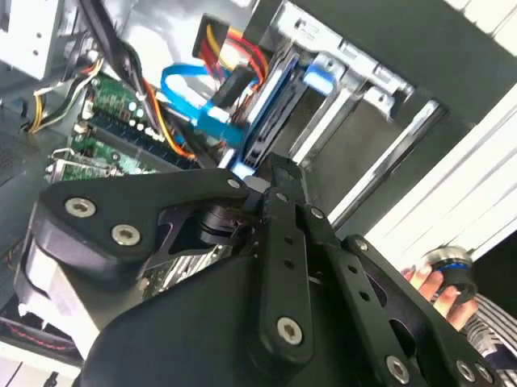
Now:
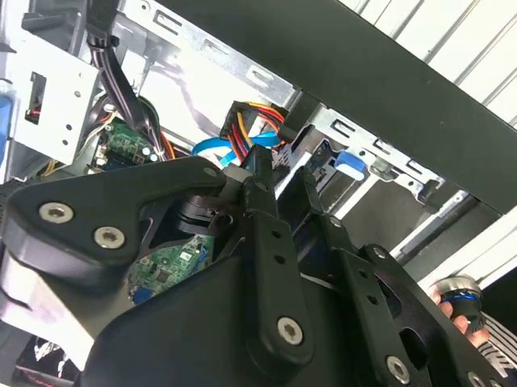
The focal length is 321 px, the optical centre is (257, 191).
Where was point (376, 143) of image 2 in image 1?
[341, 46]
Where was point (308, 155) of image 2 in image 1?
[280, 73]
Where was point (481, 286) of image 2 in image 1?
[472, 258]
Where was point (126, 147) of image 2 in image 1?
[112, 104]
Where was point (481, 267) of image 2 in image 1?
[472, 237]
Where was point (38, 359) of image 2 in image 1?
[22, 314]
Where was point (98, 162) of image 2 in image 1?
[84, 116]
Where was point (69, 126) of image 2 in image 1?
[38, 35]
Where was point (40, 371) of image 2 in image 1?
[23, 324]
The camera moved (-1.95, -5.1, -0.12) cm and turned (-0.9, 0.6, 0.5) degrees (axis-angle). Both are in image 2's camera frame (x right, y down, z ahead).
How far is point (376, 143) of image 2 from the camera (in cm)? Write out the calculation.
Match in image 1: (341, 46)
Lens distortion: small
Corrected for the turn = (341, 46) rotated by (0.9, -0.6, -0.5) degrees = (337, 40)
Shift in y = 40 - 143 = -103 px
Pixels from centre = 40 - 191 = -151 px
Depth = (focal length * move down - pixels from centre * move ahead) / shift = (321 * (-5.1) - (-151) * (-0.12)) / (-103) = (-1637.1 - 18.12) / (-103) = -1655.22 / (-103) = 16.1 cm
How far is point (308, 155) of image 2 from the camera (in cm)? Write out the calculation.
Match in image 1: (280, 73)
Lens distortion: small
Corrected for the turn = (280, 73) rotated by (0.9, -0.6, -0.5) degrees = (276, 67)
Shift in y = 67 - 155 = -88 px
Pixels from centre = 67 - 191 = -124 px
Depth = (focal length * move down - pixels from centre * move ahead) / shift = (321 * (-5.1) - (-124) * (-0.12)) / (-88) = (-1637.1 - 14.88) / (-88) = -1651.98 / (-88) = 18.8 cm
